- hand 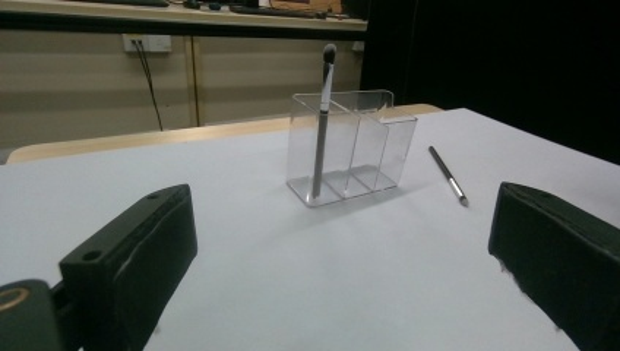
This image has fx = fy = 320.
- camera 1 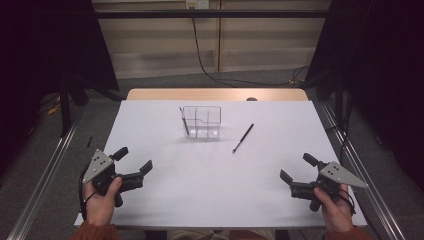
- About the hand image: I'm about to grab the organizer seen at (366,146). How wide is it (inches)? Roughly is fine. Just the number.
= 5
